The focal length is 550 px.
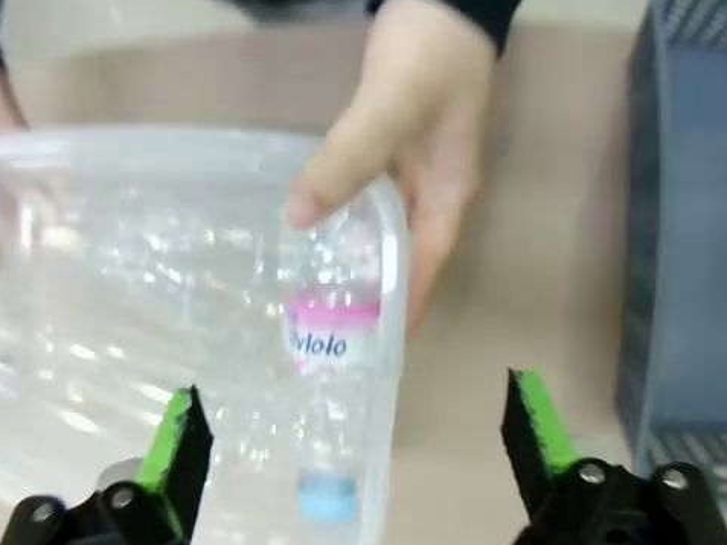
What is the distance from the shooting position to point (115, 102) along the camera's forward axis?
1.535 ft

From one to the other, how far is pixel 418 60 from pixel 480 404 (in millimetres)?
272

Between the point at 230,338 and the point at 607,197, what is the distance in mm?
284

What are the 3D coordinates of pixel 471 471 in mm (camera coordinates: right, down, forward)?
(84, 152, 401)

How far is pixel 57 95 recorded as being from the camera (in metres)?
0.487

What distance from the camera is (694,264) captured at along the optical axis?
357mm

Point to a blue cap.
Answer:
(328,498)

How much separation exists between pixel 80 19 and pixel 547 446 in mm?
1876

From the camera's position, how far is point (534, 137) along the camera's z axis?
38.2 centimetres

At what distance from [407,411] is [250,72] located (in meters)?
0.302

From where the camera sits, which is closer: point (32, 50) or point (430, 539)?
point (430, 539)

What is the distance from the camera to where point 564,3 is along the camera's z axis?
3.738 feet

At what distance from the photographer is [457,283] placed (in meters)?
0.400

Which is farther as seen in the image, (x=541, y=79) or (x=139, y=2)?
(x=139, y=2)

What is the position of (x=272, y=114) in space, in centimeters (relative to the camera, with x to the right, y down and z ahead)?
(-7.3, -12.7, 43.0)

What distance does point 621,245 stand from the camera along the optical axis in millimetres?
371

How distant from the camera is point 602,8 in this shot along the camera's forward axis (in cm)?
111.7

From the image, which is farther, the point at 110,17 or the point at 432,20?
the point at 110,17
